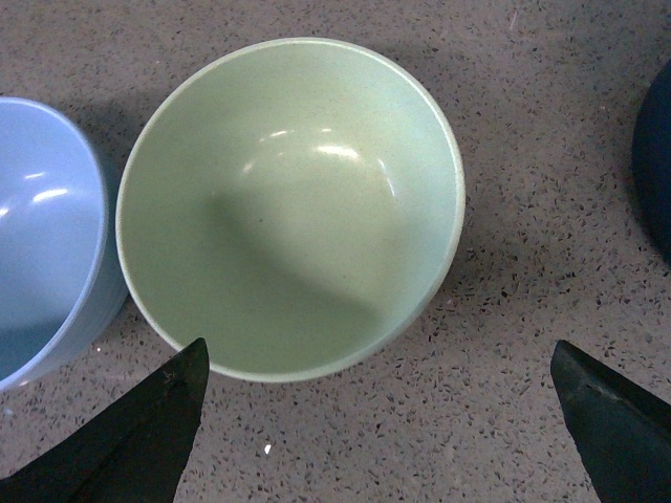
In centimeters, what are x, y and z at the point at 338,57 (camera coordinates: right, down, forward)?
(0.1, -7.7, 16.1)

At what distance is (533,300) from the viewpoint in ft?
0.599

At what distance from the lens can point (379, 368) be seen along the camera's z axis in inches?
7.41

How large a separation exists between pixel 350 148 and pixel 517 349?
119 mm

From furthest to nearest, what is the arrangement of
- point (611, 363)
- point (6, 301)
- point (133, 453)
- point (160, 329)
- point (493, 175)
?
point (6, 301) → point (493, 175) → point (611, 363) → point (160, 329) → point (133, 453)

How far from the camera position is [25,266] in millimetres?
231

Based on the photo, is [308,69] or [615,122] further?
[615,122]

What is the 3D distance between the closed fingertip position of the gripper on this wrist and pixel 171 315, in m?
0.090

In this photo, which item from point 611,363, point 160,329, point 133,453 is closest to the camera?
point 133,453

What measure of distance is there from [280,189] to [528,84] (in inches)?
5.17

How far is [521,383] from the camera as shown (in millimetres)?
177

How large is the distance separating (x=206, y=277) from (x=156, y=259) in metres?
0.025

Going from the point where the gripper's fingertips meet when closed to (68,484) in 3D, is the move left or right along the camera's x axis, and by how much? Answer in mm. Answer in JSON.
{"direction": "left", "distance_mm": 45}

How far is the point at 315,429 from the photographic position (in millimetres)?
188

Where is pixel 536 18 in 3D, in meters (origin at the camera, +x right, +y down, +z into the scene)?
(0.100, -0.119, 0.206)

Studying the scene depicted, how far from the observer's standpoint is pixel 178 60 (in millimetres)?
238

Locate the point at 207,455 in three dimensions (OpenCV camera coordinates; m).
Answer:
(-0.060, 0.093, 0.194)

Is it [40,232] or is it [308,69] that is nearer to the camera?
[308,69]

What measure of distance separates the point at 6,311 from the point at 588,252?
295 mm

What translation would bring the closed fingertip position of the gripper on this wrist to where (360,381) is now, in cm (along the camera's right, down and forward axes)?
(0.3, 3.4, 8.8)

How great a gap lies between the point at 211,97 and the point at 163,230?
59mm

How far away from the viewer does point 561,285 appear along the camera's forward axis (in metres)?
0.181

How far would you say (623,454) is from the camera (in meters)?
0.078

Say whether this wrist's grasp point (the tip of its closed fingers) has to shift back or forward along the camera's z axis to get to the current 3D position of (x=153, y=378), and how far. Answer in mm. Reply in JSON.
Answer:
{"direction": "back", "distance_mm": 18}

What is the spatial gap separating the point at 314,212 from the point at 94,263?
97mm

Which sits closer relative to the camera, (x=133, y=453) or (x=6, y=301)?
(x=133, y=453)

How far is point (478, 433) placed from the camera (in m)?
0.176
